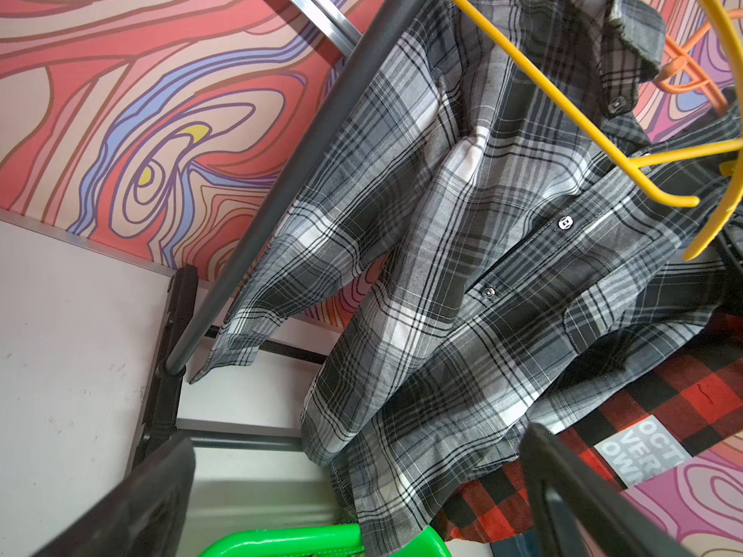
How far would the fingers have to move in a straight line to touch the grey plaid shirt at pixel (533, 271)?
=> Approximately 30.9 cm
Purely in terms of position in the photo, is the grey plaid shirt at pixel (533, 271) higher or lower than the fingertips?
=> Higher
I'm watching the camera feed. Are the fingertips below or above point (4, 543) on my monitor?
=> Above
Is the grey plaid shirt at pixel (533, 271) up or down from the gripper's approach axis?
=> Down
